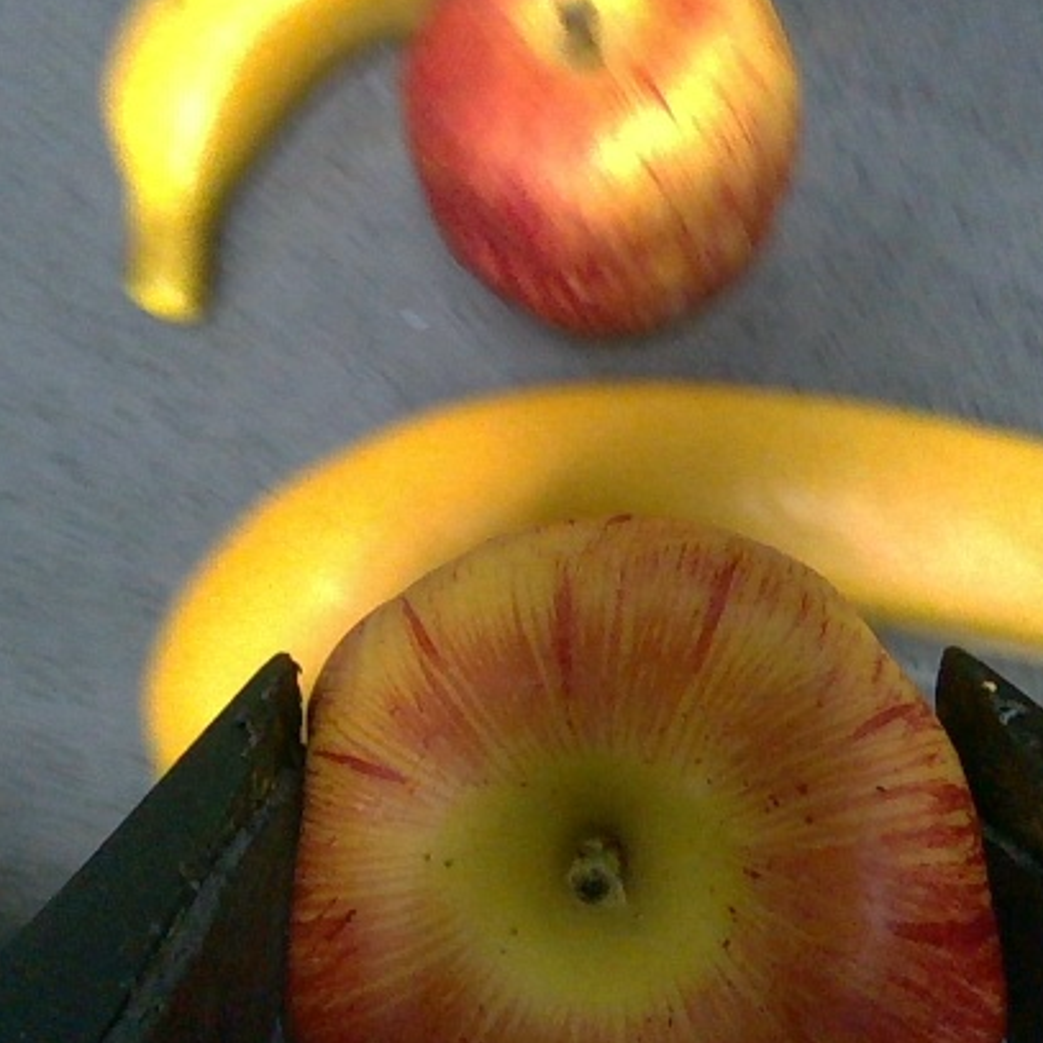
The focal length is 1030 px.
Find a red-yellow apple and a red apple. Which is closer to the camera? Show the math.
Red-yellow apple: pixel (636, 798), depth ≈ 8.0 cm
Red apple: pixel (600, 78), depth ≈ 16.0 cm
Comparison: 8.0 < 16.0
Closer to the camera: red-yellow apple
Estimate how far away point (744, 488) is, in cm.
16.0
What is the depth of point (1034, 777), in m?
0.08
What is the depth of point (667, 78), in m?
0.16
